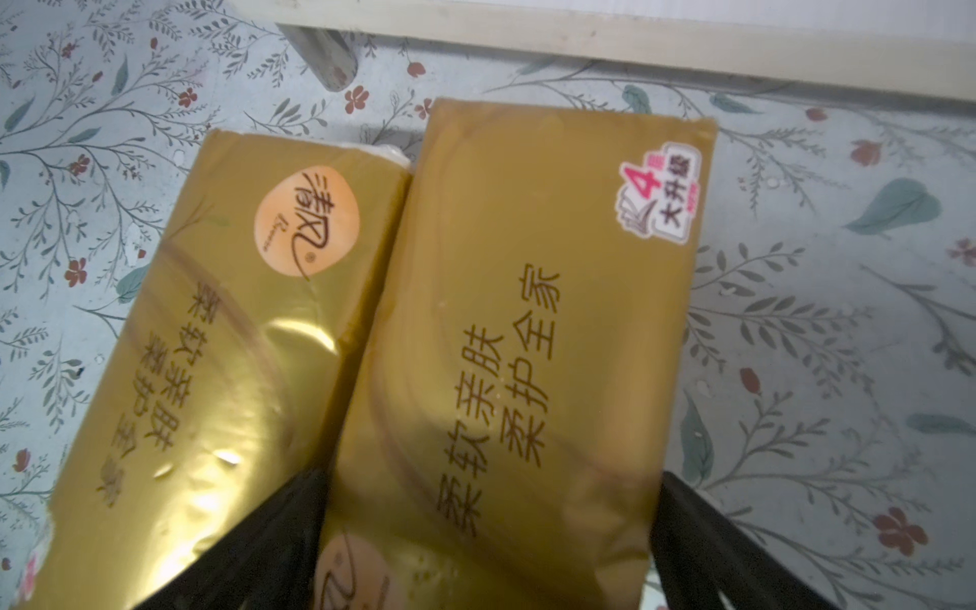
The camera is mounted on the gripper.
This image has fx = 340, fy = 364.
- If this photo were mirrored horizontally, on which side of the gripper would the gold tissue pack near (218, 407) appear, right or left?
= right
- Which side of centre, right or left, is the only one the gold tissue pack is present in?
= left
